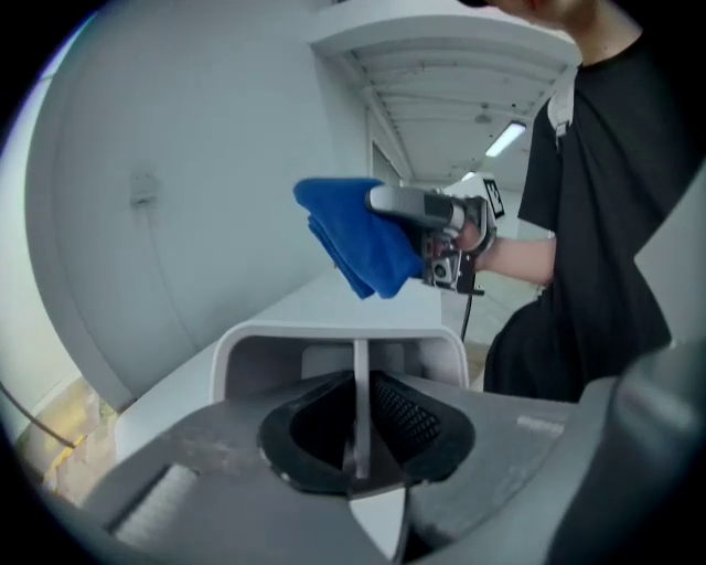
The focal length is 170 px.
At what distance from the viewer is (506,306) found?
5.768 ft

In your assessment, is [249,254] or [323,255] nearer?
[249,254]

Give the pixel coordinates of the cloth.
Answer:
(359, 238)

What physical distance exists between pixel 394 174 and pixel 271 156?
381.2cm

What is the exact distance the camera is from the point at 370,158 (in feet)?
5.208

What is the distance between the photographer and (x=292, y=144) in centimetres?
68.1

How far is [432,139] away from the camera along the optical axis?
7.116 feet

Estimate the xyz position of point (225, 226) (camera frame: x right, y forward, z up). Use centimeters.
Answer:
(-49.1, 50.3, 22.2)

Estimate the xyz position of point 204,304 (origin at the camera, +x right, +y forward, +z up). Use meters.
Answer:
(-0.548, 0.471, -0.063)

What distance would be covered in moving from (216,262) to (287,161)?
0.595 meters

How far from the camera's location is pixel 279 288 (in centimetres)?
81.9

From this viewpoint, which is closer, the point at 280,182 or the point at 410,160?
the point at 280,182

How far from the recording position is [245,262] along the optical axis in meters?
0.614

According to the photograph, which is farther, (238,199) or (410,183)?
(410,183)

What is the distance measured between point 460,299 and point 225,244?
273.1 centimetres

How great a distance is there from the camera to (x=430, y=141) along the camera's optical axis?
225.2cm

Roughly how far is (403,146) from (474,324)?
129.77 inches

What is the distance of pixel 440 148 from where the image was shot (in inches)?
94.99
